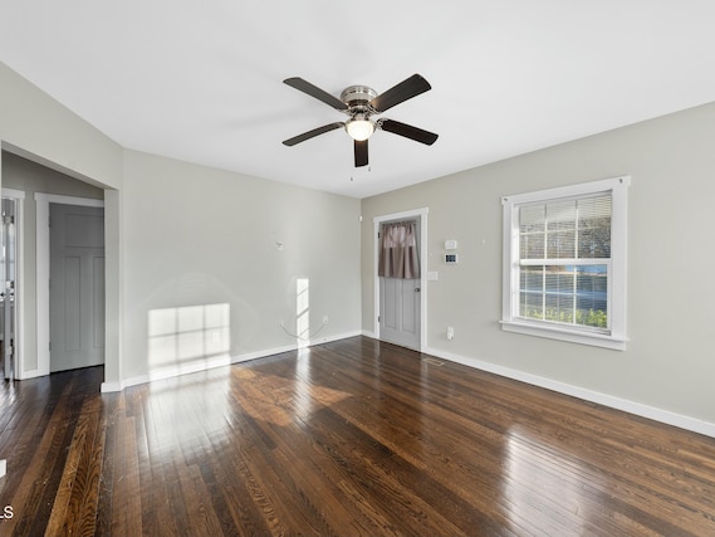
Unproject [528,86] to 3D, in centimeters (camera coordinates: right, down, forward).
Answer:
(119, -126, 200)

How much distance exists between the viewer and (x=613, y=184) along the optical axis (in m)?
2.54

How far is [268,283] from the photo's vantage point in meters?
4.35

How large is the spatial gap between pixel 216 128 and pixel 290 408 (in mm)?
2614

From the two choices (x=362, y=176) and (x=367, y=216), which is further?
(x=367, y=216)

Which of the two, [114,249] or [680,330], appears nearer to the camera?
[680,330]

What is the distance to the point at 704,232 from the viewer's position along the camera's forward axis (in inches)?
84.5

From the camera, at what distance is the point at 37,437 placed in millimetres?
2374

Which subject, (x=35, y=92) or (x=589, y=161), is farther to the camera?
(x=589, y=161)

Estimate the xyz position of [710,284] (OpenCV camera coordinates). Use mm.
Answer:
(2709, 126, 2128)

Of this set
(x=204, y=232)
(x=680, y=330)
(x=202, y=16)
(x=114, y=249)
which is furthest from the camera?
(x=204, y=232)

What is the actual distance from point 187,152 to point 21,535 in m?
3.16

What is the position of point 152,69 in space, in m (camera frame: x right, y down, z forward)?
(-1.29, -1.26, 1.97)

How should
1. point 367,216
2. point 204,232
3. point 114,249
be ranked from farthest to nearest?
point 367,216 > point 204,232 > point 114,249

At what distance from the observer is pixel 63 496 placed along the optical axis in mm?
1772

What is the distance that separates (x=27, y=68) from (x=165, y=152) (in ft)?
4.59

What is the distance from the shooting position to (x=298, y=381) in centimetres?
337

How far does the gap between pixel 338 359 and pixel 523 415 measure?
2339mm

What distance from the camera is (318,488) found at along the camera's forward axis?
1756mm

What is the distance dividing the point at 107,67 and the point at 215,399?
2.72m

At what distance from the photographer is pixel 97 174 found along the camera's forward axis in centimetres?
287

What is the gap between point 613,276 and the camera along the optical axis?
2.55 meters

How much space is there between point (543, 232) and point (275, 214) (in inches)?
136
